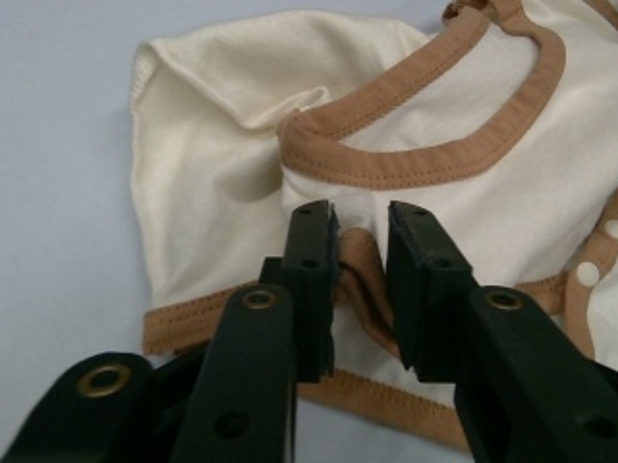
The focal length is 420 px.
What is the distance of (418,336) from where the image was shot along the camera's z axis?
0.265 ft

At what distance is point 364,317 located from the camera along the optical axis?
0.365ft

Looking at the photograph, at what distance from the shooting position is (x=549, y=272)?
14.5 centimetres

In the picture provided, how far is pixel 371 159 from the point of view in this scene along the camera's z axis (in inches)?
4.54

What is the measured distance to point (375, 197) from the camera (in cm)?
11.5

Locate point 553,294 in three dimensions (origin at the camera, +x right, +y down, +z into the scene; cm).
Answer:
(8.5, 2.2, 14.2)

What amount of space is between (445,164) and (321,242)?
5.2cm

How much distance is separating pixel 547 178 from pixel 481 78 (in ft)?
0.131

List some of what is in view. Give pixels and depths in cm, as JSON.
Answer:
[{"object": "bodysuit", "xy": [462, 193], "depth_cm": 12.0}]

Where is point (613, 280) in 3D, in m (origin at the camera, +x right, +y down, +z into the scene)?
(0.112, 0.018, 0.148)

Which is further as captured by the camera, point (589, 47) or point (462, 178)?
point (589, 47)

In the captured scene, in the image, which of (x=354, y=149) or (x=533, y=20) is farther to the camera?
(x=533, y=20)

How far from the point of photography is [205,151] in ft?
0.472

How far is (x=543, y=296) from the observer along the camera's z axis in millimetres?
141

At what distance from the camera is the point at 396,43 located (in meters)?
0.136

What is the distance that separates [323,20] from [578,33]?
107mm
